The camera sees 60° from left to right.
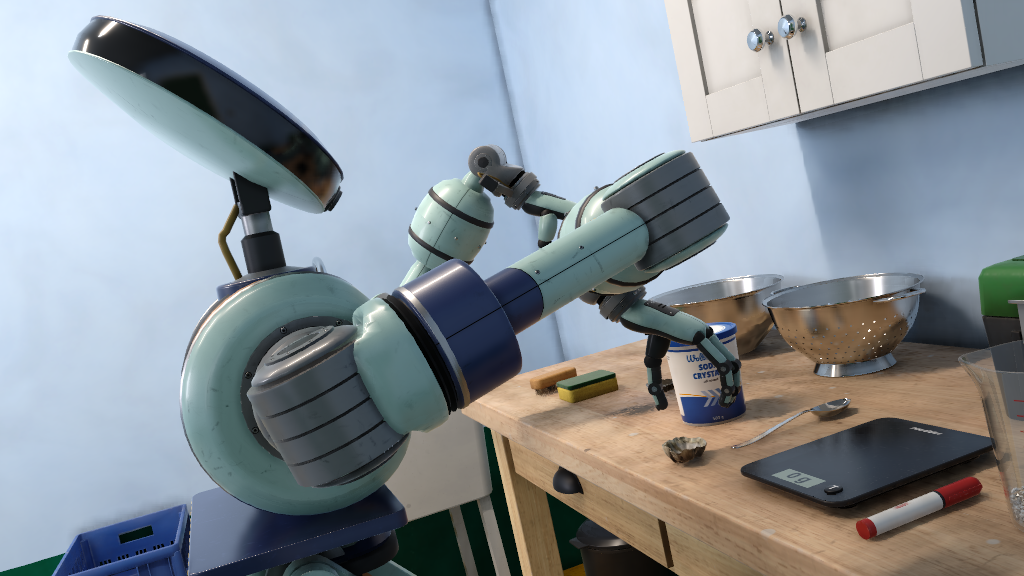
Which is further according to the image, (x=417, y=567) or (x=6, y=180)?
(x=417, y=567)

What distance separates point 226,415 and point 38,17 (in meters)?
2.20

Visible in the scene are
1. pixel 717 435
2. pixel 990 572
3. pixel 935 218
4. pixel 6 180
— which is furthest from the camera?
pixel 6 180

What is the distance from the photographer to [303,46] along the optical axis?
268.1 centimetres

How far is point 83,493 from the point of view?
8.193 feet

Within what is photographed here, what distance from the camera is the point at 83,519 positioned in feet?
8.20

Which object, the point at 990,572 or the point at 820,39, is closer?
the point at 990,572

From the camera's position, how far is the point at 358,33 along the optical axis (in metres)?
2.74

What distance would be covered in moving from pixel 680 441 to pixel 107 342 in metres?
1.95

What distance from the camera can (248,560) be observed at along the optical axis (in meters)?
0.74

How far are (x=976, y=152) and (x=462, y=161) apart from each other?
1.80 meters

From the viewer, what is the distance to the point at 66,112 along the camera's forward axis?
2469 millimetres

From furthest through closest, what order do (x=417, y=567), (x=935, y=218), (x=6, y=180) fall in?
(x=417, y=567) > (x=6, y=180) > (x=935, y=218)

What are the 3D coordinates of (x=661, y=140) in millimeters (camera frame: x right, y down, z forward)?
(351, -347, 2068)

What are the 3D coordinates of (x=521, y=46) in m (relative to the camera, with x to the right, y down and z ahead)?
(0.029, -0.745, 2.712)

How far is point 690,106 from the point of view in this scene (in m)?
1.52

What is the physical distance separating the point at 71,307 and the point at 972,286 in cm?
225.5

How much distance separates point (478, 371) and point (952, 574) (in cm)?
41.1

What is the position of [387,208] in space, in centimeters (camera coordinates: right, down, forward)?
(-39.3, -25.1, 277.4)

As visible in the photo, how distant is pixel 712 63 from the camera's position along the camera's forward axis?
1446 millimetres

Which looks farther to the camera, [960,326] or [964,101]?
[960,326]

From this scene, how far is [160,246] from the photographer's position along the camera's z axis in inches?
100.60

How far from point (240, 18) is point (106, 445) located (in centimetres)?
130.5
